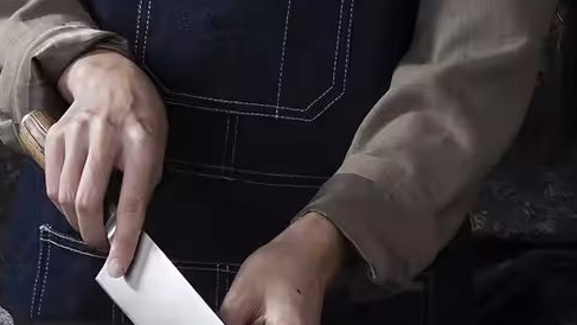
the apron pocket at (249, 1) z-depth = 1.93 m.
the shirt cuff at (378, 234) observed depth = 1.77 m.
the spot at pixel (430, 135) range from camera = 1.83 m.
true distance the shirt cuff at (378, 234) to the spot at pixel (98, 107) = 0.25 m.
the chef knife at (180, 319) / the apron pocket at (249, 1) distance = 0.37 m.
depth reading for the chef knife at (180, 319) = 1.67 m.
